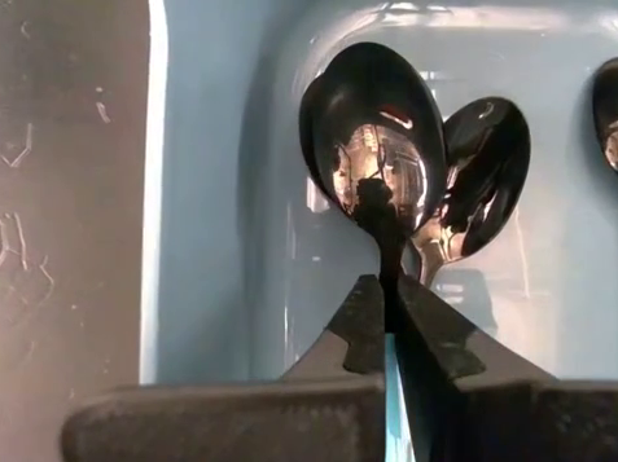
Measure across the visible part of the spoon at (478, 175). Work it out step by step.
Actual size ≈ 5.1 cm
Endpoints: (455, 260), (500, 98)
Size in pixels = sqrt((500 - 455)^2 + (260 - 98)^2) = 168 px
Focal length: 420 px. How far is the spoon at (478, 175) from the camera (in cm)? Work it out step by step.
Distance = focal length * actual size / size in pixels = 420 * 5.1 / 168 = 12.8 cm
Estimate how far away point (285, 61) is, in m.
0.146
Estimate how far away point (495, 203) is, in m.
0.126
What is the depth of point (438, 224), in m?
0.125
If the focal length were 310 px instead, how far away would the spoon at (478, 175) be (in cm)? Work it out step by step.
Distance = focal length * actual size / size in pixels = 310 * 5.1 / 168 = 9.4 cm
